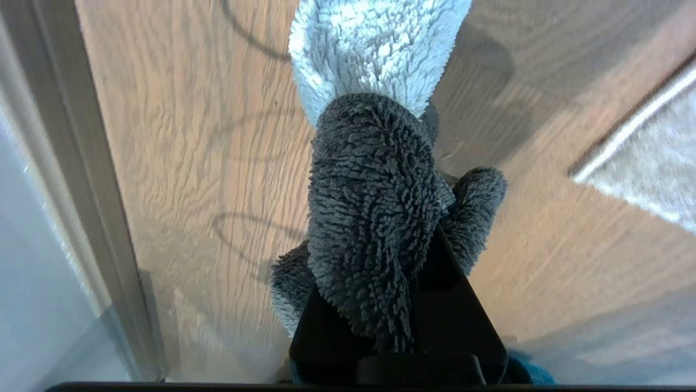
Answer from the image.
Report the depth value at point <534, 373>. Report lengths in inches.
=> 19.4 inches.
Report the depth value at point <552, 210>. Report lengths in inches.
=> 12.6 inches.
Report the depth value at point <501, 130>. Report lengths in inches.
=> 10.7 inches.
